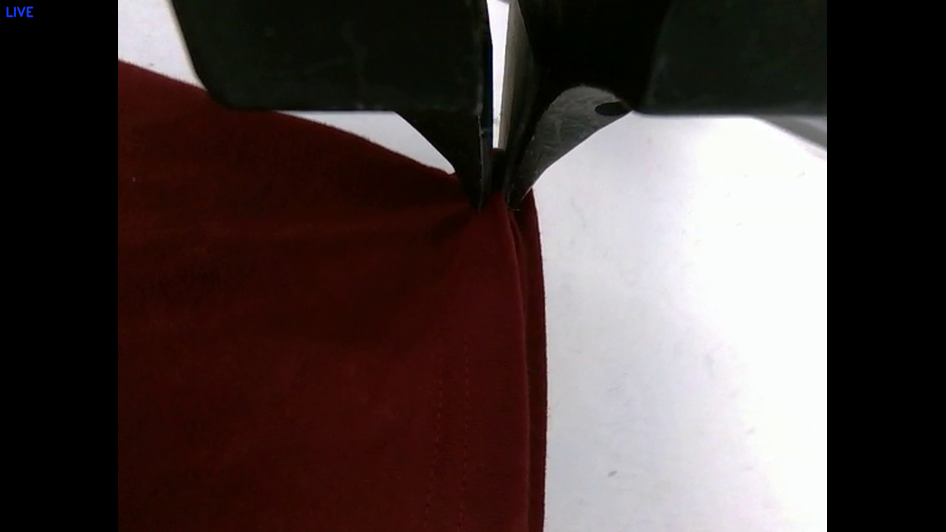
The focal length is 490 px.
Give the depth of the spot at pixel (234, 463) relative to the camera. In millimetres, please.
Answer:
around 92 mm
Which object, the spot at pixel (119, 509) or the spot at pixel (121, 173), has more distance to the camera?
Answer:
the spot at pixel (121, 173)
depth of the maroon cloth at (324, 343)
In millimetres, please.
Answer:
around 108 mm
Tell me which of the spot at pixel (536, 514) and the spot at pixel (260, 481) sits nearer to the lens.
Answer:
the spot at pixel (260, 481)
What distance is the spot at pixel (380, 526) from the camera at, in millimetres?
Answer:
around 97 mm
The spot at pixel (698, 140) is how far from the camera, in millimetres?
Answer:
around 229 mm
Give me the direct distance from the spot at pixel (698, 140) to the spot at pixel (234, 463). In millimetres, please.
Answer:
around 227 mm
